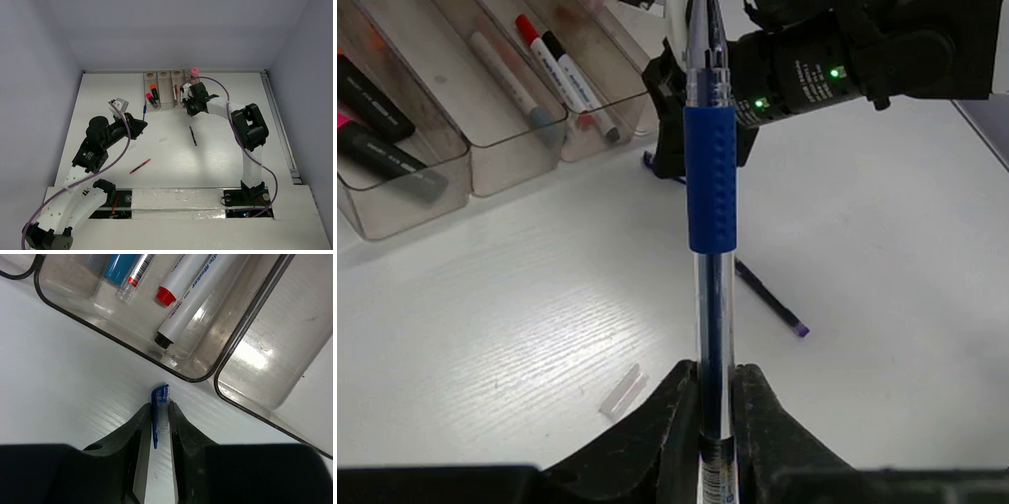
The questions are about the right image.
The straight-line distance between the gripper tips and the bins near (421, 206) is 31.5 centimeters.
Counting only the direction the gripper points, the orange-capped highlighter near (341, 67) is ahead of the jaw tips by 30.6 centimeters.
